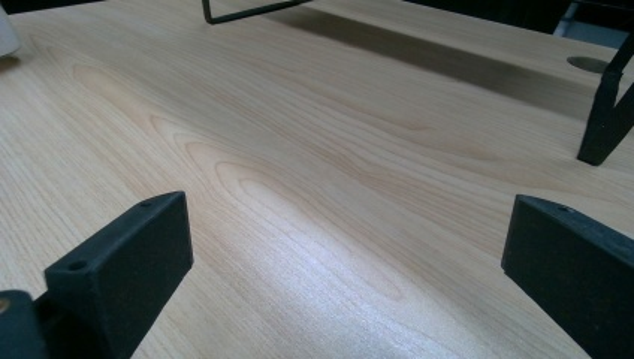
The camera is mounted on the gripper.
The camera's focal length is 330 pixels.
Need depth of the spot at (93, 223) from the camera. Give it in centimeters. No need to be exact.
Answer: roughly 23 centimeters
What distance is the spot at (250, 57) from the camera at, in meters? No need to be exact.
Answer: roughly 0.47 meters
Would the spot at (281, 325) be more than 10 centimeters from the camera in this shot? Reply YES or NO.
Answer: YES
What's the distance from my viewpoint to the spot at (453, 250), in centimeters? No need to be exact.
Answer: roughly 23 centimeters
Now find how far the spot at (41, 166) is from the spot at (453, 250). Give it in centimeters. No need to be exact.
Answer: roughly 34 centimeters
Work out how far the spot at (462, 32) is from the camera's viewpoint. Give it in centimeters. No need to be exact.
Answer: roughly 60 centimeters
